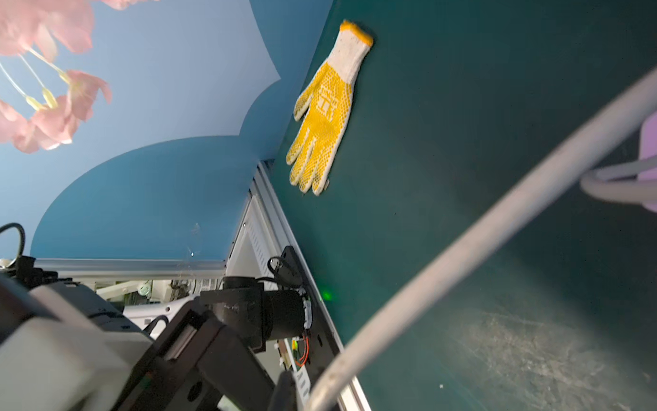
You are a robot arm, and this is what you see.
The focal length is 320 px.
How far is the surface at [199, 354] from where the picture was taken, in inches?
About 4.6 inches.
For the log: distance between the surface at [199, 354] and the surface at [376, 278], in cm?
Approximately 26.5 centimeters.
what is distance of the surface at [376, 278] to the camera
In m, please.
0.360 meters or so.
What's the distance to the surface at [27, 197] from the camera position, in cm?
Its depth is about 50.8 centimeters.
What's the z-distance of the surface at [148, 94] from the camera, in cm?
That's 48.4 centimeters.
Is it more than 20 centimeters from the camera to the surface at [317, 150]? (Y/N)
Y.
